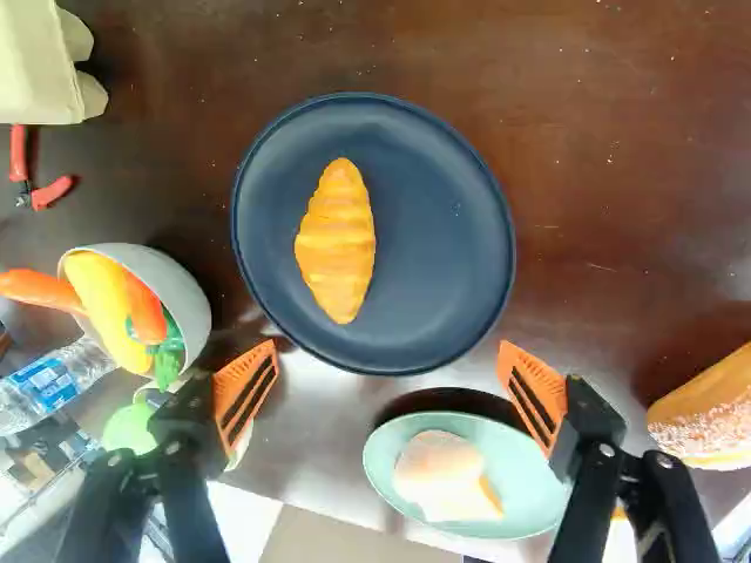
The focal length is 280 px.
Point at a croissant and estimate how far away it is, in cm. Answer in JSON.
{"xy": [335, 241], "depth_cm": 21.1}
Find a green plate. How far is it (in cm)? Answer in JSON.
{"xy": [533, 497], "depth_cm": 33.8}
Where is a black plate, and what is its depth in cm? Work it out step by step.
Location: (444, 231)
Opposite edges: (266, 128), (478, 340)
Span in the image = √((478 - 266)² + (340 - 128)²) = 300 px
Actual span ≈ 24.4 cm
Distance from the camera = focal length · actual span / span in the image = 280 · 24.4 / 300 = 22.8 cm
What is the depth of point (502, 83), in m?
0.177
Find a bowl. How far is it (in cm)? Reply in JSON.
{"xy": [170, 282], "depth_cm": 27.6}
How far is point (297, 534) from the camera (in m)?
0.697
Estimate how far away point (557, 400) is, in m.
0.125
